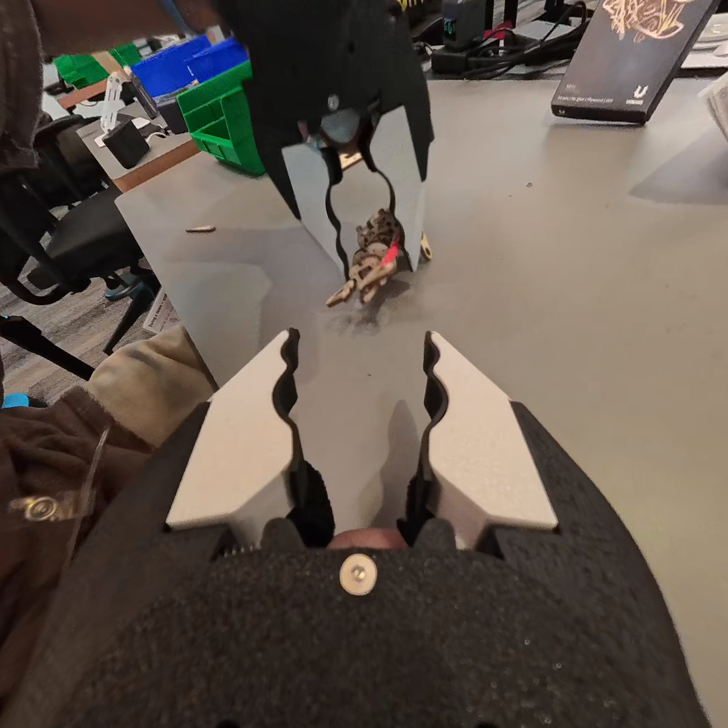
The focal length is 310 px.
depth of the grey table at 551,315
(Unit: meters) 0.205 meters
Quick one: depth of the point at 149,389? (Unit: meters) 0.289 meters
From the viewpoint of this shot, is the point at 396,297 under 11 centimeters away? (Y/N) N
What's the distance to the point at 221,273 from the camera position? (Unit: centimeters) 34.5 centimeters
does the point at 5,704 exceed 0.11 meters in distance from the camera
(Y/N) Y
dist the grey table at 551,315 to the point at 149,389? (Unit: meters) 0.344 meters
